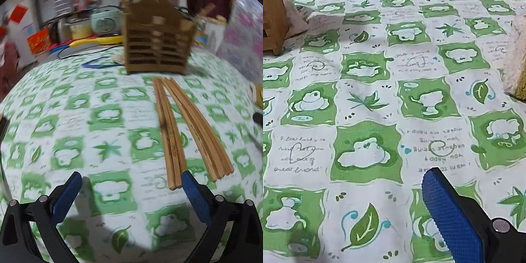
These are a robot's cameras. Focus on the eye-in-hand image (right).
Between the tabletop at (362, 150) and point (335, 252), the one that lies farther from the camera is the tabletop at (362, 150).
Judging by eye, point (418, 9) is 11.4 inches from the camera.
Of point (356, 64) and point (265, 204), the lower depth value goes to point (265, 204).
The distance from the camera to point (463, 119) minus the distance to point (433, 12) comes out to -4.1 inches.
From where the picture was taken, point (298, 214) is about 5.3 inches away.
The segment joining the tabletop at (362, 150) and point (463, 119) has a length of 2.9 inches.
